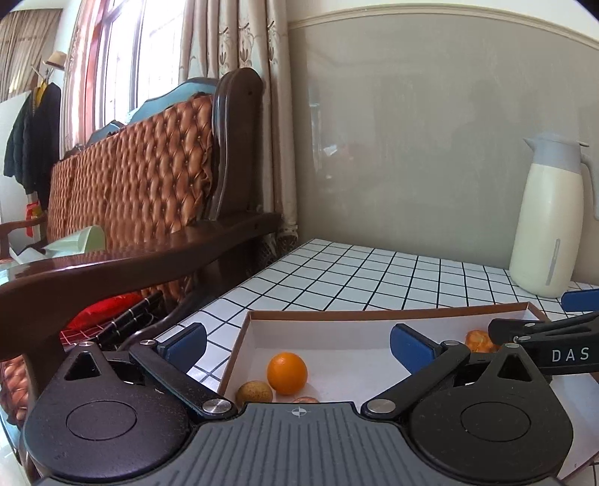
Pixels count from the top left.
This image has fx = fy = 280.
Looking at this photo, is the point at x=118, y=140 farther from the camera than the point at x=358, y=103?
Answer: Yes
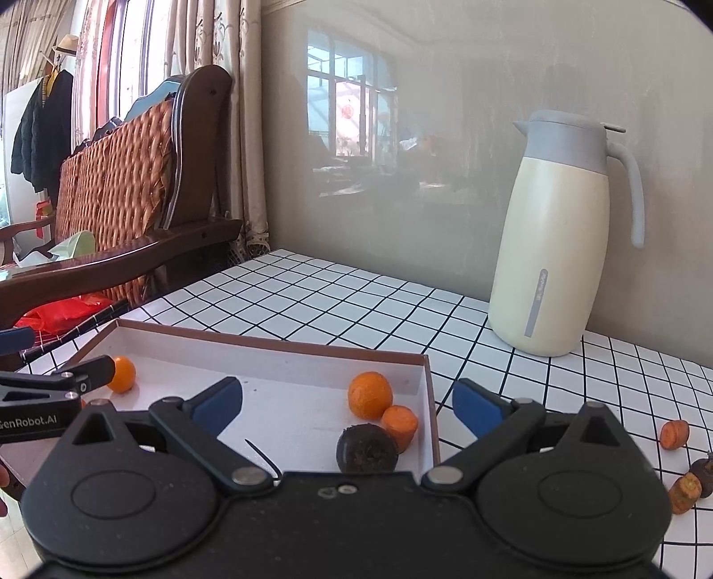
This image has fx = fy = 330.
Looking at this photo, is the point at x=216, y=268 farther from the camera than the point at x=528, y=219?
Answer: Yes
